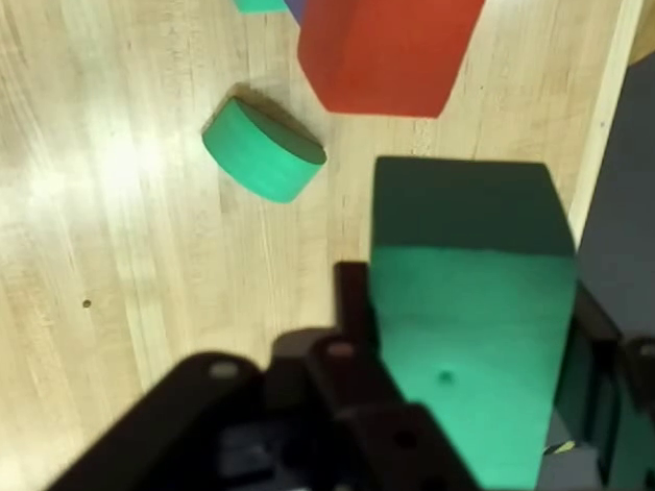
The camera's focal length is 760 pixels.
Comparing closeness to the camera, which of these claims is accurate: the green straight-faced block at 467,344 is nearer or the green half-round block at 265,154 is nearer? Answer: the green straight-faced block is nearer
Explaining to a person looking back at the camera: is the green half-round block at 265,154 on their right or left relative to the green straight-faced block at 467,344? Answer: right
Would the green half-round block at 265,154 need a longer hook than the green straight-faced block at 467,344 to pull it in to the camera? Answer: yes
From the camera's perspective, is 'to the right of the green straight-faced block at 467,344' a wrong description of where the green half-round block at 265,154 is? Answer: yes
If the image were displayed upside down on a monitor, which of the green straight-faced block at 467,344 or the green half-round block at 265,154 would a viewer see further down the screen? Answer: the green half-round block
